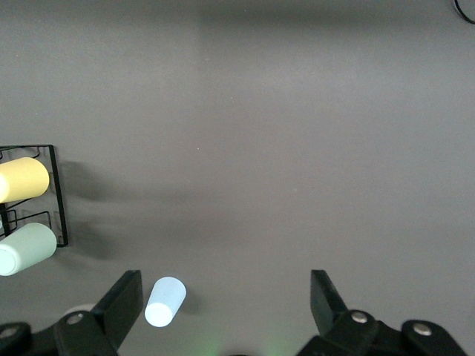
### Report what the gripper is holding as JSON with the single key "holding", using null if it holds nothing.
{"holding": null}

### What's the real length of the blue cup at x=165, y=301, longest dimension? A rough figure will do.
11 cm.

### With the gripper opened to 9 cm, will the blue cup at x=165, y=301 fit between the fingers? (yes/no)
Yes.

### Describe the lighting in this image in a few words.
Dim, with soft shadows

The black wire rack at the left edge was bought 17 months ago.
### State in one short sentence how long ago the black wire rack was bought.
The black wire rack was bought 17 months ago.

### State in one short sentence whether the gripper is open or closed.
The gripper is open.

